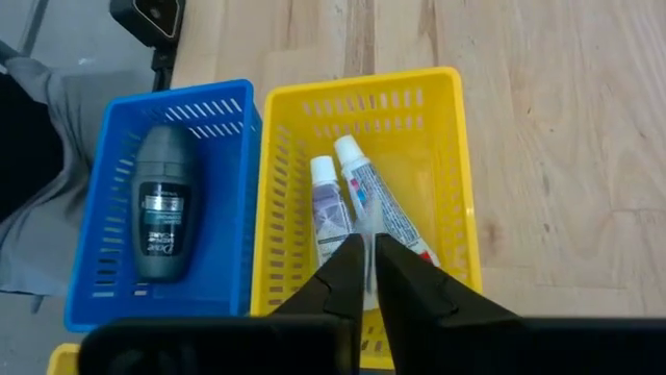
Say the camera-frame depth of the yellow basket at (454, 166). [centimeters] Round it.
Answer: 18 cm
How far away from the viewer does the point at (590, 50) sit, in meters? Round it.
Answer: 0.22 m
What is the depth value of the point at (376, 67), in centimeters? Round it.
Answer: 26 cm
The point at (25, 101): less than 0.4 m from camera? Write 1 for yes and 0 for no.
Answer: 0
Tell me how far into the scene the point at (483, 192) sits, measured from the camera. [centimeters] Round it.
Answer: 22 cm
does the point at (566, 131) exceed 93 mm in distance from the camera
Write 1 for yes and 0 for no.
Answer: 1
